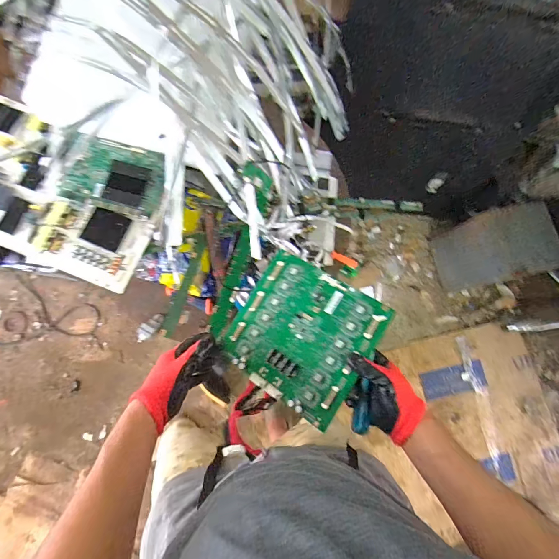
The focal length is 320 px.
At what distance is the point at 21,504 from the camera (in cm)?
108.1

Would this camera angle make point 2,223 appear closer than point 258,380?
No

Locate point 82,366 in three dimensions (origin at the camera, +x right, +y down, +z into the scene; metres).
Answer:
(-0.767, 0.339, 1.232)

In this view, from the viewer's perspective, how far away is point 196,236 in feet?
2.49

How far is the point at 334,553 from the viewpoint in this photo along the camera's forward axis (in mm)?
245

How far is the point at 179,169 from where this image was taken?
645mm

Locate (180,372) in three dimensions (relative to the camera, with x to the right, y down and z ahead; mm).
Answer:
(-139, 129, 442)

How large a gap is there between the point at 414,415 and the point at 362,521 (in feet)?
0.67

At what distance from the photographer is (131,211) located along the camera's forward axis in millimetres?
661

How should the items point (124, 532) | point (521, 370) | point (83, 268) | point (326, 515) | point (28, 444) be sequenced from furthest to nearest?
point (521, 370)
point (28, 444)
point (83, 268)
point (124, 532)
point (326, 515)

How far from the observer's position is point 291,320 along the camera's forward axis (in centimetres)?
54.2

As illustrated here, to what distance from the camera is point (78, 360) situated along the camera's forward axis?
123.6 centimetres

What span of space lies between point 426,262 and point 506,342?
491 mm

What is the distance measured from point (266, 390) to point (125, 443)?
0.696 ft

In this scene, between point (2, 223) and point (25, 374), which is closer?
point (2, 223)

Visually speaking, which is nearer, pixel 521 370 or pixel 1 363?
pixel 1 363

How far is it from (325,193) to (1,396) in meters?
1.37

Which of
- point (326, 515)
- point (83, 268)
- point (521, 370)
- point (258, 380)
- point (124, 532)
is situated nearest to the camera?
point (326, 515)

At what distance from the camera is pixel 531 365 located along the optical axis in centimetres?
137.2

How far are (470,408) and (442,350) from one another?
26.1 centimetres

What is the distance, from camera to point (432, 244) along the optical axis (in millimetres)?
1395

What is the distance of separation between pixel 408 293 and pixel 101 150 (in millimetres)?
1221

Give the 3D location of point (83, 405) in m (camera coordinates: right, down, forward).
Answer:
(-0.739, 0.476, 1.196)
